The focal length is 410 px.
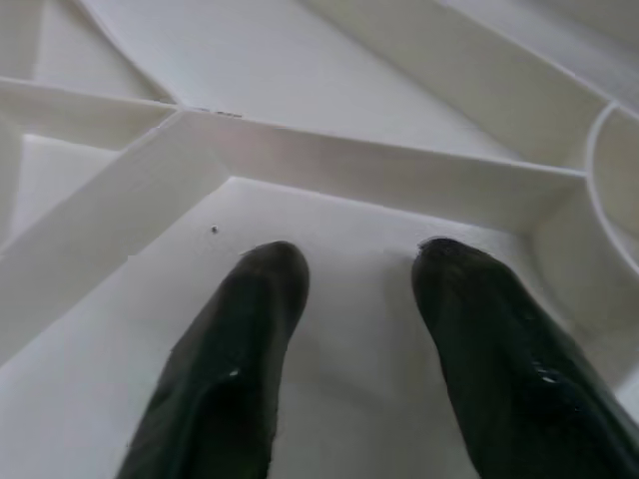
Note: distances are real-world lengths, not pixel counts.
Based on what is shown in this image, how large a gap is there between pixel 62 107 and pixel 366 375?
124 millimetres

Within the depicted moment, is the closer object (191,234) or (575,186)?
(575,186)

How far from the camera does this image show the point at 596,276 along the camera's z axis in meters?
0.09

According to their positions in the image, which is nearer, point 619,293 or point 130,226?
point 619,293

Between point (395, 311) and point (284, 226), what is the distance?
4.2 cm

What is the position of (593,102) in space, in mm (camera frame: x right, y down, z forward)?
(67, -33, 100)

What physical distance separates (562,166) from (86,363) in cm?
14.1

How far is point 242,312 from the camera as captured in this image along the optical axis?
0.220 feet

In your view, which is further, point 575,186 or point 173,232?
point 173,232

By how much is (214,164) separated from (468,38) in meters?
0.09

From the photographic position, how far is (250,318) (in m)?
0.07

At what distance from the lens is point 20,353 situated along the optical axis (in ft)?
0.38

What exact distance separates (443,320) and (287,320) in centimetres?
3.3

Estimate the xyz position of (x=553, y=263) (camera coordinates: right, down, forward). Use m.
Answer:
(0.058, 0.007, 0.102)

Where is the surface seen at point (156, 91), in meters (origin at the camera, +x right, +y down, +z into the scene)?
(-0.062, -0.054, 0.150)

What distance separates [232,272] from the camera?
0.08 m

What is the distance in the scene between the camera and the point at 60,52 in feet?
0.55

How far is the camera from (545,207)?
0.324ft

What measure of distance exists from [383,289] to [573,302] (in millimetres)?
46

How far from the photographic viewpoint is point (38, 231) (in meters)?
0.10

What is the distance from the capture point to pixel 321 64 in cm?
15.1
